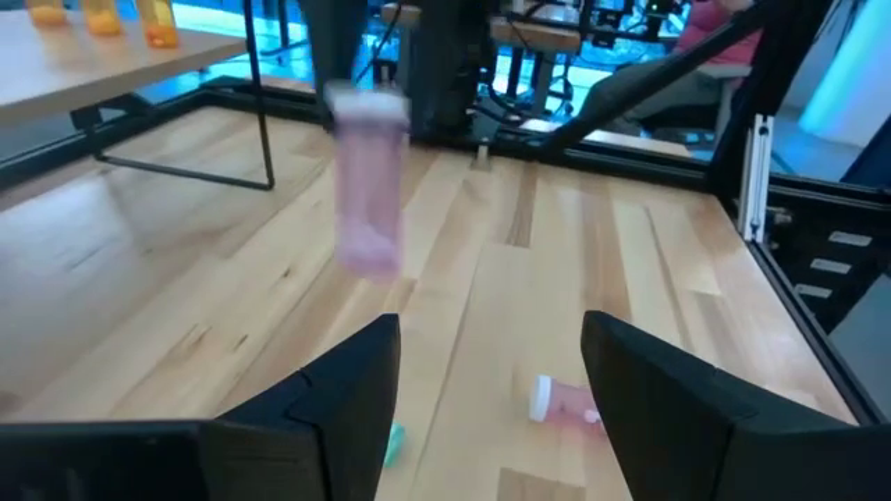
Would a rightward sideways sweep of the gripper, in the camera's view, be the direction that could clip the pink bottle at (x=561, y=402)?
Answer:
yes
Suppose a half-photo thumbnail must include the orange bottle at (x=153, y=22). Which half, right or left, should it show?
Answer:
left
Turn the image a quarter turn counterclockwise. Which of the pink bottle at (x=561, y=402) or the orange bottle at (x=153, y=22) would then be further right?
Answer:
the pink bottle
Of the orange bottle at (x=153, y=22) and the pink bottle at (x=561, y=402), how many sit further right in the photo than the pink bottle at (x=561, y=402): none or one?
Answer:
none
